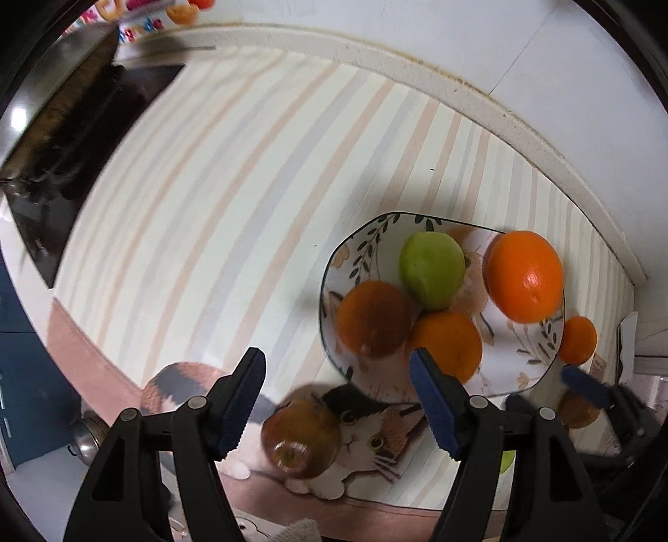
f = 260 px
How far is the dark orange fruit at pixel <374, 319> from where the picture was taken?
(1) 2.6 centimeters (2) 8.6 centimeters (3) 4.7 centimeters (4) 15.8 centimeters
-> (4) 15.8 centimeters
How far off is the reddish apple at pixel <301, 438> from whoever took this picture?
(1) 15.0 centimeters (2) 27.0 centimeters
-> (1) 15.0 centimeters
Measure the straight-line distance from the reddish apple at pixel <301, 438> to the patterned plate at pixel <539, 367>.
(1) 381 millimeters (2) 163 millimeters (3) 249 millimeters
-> (3) 249 millimeters
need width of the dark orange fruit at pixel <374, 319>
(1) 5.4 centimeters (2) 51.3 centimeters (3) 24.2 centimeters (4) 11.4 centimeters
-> (1) 5.4 centimeters
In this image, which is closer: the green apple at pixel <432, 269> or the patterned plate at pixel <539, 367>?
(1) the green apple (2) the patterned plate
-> (1) the green apple
